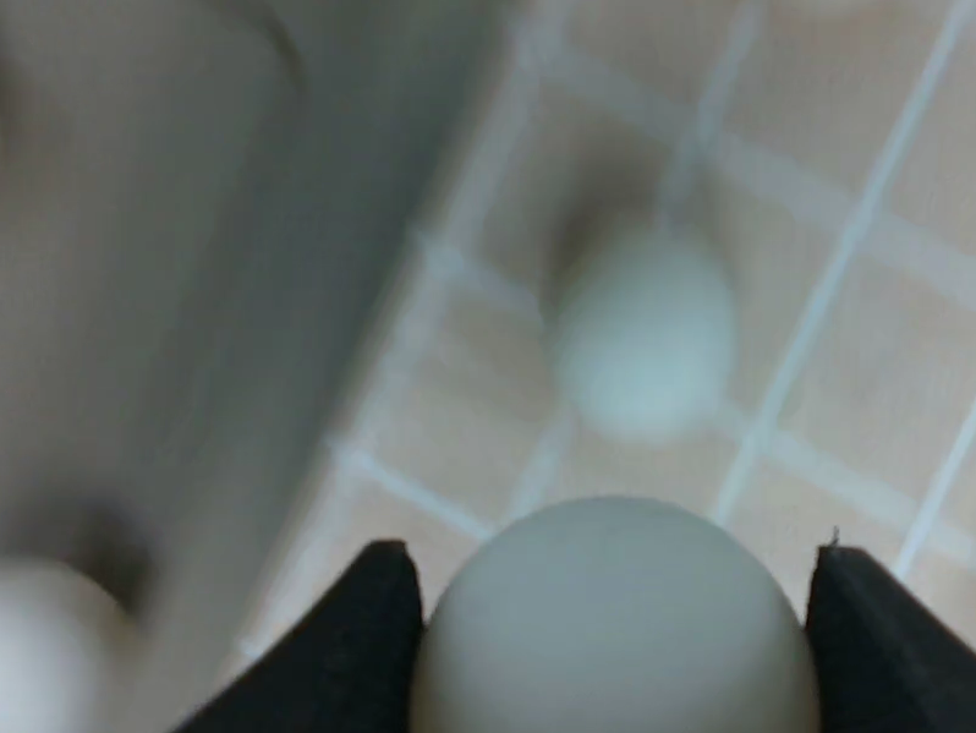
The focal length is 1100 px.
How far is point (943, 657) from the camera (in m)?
0.091
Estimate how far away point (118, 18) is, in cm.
23.5
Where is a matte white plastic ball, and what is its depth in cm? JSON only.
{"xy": [615, 661], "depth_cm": 9.7}
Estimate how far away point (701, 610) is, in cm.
10.1
